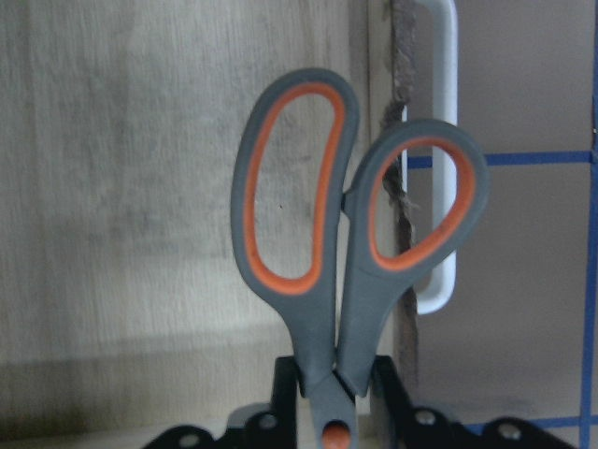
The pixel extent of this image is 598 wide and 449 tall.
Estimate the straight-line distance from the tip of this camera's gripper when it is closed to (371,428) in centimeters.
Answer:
3.7

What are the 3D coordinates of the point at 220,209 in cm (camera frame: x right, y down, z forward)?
(-4.4, -0.9, 24.1)

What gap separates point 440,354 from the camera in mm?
387

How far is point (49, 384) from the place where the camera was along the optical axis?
241 millimetres

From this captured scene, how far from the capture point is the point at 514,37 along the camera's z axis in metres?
0.352

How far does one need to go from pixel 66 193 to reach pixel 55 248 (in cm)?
3.0

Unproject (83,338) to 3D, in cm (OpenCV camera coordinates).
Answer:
(-12.0, 6.2, 24.0)

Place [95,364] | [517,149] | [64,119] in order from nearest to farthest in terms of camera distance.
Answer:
[64,119]
[95,364]
[517,149]

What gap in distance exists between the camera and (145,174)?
0.762ft

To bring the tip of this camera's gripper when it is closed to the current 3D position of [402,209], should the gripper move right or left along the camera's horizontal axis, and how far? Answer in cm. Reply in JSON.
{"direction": "right", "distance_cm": 3.2}

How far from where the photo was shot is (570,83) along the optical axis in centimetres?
35.9

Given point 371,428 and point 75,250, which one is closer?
point 371,428

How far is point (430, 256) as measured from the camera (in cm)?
13.7

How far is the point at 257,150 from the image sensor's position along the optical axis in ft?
0.468

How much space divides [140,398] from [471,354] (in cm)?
28.2

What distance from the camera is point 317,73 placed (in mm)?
136

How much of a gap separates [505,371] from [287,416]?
0.344m

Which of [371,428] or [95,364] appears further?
[95,364]

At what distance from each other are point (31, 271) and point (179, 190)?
0.293 ft

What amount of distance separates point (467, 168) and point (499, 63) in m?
0.270

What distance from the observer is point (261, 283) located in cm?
14.3

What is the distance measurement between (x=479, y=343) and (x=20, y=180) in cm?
37.0

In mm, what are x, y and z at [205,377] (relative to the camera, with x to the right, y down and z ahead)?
(-56, 88, 254)

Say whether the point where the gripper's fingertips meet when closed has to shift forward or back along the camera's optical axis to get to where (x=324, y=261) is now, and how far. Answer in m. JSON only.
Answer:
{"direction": "back", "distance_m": 0.022}

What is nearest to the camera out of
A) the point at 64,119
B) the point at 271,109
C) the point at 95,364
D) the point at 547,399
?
the point at 271,109

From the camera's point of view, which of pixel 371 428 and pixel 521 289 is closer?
pixel 371 428

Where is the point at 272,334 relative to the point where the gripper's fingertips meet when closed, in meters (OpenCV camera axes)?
(-0.029, 0.006, 0.095)
